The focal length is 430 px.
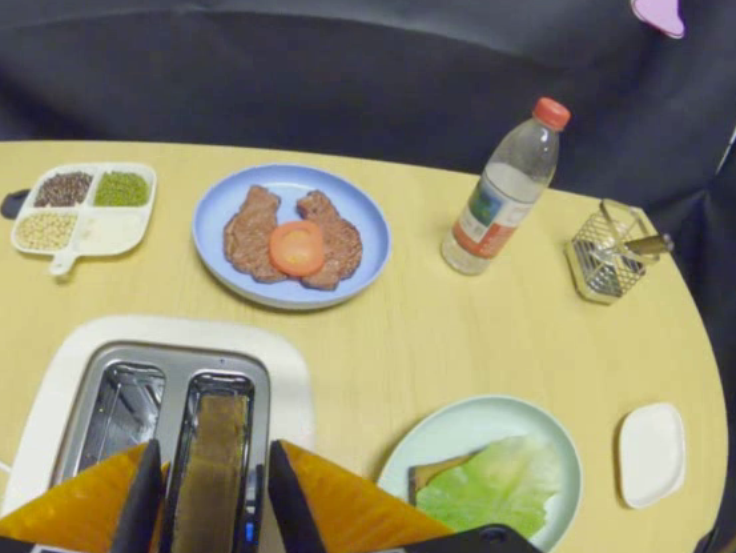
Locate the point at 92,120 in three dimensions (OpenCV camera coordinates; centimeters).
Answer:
(-41.3, -28.7, 52.8)

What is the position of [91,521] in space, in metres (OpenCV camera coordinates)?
(-0.058, 0.069, 0.069)

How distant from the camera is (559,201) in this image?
2.173 feet

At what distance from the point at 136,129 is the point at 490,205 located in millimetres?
539

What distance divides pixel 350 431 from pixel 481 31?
65.7 cm

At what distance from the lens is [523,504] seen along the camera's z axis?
11.46 inches

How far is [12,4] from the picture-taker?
32.0 cm

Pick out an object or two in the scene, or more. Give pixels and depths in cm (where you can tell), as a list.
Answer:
- white toaster (175, 360): 17.0 cm
- bread slice (214, 500)
- water bottle (502, 191)
- pale green plate (471, 428): 35.7 cm

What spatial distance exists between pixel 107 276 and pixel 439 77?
0.593 metres

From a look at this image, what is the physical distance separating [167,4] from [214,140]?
0.889 feet

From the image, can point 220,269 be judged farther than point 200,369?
Yes

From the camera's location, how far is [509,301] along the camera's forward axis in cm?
48.9

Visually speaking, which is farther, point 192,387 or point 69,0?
point 69,0

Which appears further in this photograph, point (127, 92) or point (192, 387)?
point (127, 92)

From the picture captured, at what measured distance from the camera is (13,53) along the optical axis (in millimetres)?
383

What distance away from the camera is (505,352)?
44.2cm

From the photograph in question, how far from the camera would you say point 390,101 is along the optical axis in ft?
2.126

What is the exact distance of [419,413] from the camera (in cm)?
37.0
